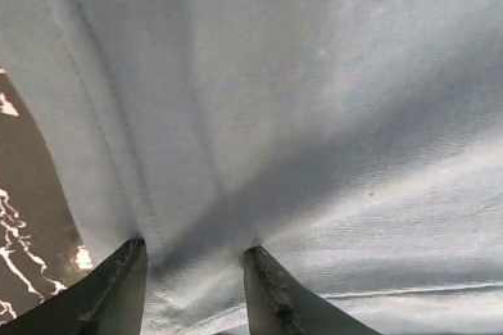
Input: How far left/right must the TCP travel to sit in line with the cloth at (344, 75)? Give it in millimetres.
Output: right: 34
Input: how far do the fingers have to go forward to get to the cloth at (344, 75)
Give it in millimetres. Number only.
Output: 11
